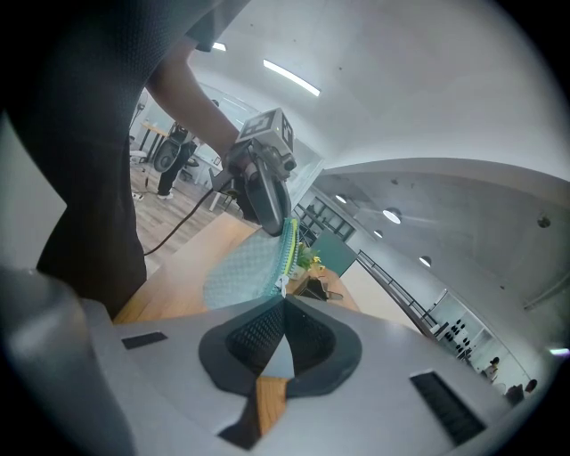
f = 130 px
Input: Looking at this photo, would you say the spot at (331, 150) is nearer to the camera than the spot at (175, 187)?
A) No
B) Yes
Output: A) No
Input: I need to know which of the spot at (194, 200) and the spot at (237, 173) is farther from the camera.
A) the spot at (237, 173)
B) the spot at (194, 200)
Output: B) the spot at (194, 200)
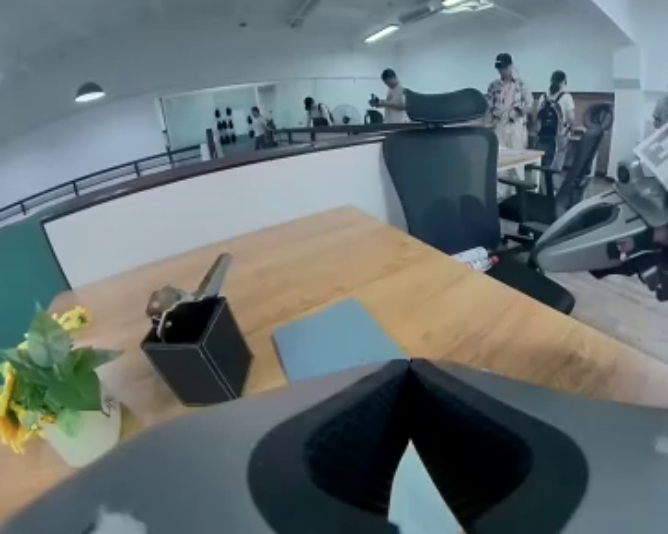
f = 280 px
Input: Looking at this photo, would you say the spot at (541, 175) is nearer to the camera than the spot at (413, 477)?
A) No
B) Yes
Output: A) No
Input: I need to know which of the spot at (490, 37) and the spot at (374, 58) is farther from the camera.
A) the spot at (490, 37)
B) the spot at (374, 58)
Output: B) the spot at (374, 58)
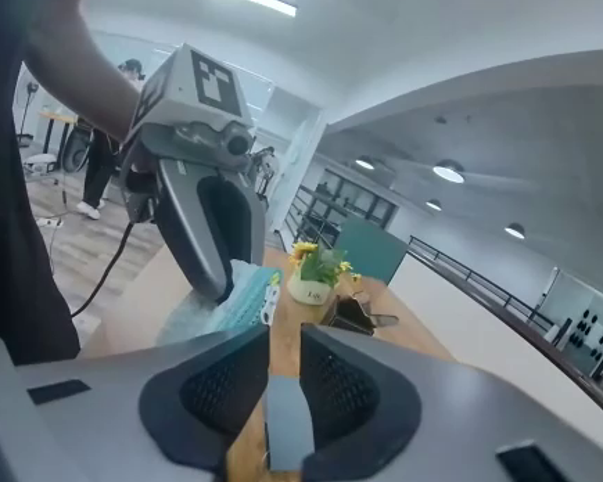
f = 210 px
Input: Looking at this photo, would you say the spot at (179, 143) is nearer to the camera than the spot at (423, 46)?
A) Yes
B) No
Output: A) Yes
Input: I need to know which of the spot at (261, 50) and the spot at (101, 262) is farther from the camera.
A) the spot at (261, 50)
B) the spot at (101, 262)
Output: A) the spot at (261, 50)
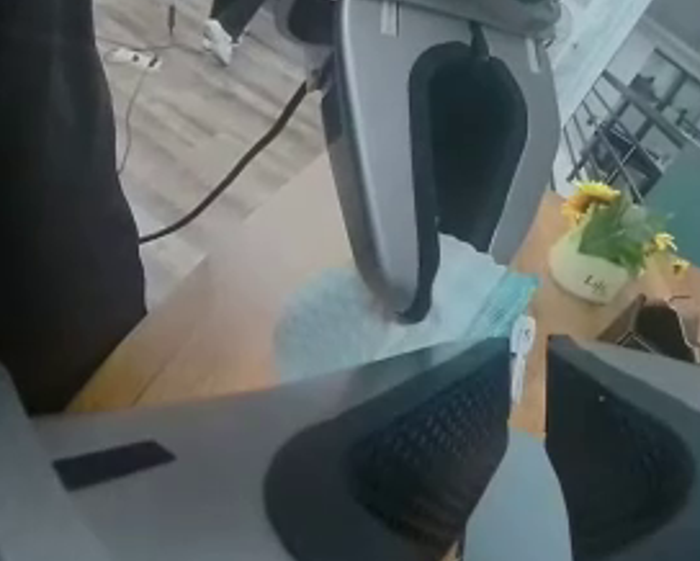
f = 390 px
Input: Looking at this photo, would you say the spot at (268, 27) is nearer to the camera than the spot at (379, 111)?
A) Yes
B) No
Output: B) No
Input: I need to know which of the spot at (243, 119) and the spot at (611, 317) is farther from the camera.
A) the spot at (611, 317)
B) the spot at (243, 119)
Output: B) the spot at (243, 119)
